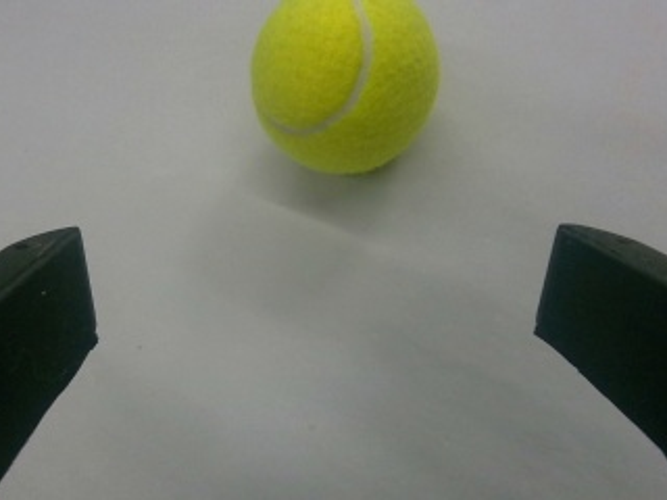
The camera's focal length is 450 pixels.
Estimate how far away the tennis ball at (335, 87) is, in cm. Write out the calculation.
True span ≈ 5.9 cm
Opposite edges: (253, 87), (436, 87)
Span in pixels = 436 − 253 = 183 px
Distance = focal length × true span ÷ span in pixels = 450 × 5.9 ÷ 183 = 14.5 cm
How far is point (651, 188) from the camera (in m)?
0.153
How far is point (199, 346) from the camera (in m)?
0.168
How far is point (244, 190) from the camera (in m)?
0.193
